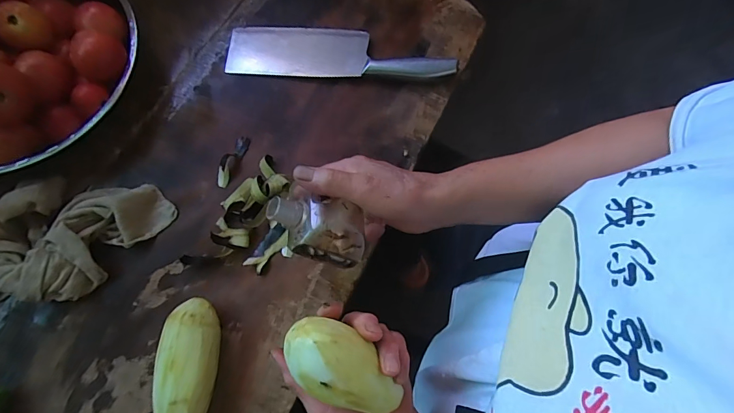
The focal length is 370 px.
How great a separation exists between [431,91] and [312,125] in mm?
158

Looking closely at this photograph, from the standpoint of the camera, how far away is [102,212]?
1.260 feet

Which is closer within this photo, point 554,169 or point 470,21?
point 554,169

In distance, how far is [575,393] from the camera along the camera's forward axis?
0.20 m

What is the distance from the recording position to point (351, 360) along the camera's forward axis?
0.809ft

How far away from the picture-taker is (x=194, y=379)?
321mm

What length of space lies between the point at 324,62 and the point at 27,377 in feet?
1.49

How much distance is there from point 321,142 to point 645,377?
14.09 inches

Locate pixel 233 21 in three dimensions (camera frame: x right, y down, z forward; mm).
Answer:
(-180, -250, 503)

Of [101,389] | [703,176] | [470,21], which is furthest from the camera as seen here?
[470,21]

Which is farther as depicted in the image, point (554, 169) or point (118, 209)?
point (118, 209)

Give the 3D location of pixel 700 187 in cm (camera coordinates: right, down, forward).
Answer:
(18.5, -1.0, 20.7)

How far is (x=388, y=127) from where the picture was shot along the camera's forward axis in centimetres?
45.5

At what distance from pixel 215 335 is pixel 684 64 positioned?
1.80 meters

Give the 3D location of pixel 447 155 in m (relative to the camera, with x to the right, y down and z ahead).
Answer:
(0.124, -0.079, 0.576)

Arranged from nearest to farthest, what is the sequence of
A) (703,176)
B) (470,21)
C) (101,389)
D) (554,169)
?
(703,176)
(554,169)
(101,389)
(470,21)

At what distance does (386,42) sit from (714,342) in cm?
45.4

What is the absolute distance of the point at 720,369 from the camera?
158mm

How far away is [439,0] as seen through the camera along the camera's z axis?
52.8 centimetres

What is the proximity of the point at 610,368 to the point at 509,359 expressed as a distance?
0.198ft

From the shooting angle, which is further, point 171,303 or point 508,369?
point 171,303

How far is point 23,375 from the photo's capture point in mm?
358

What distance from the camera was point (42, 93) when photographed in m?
0.38
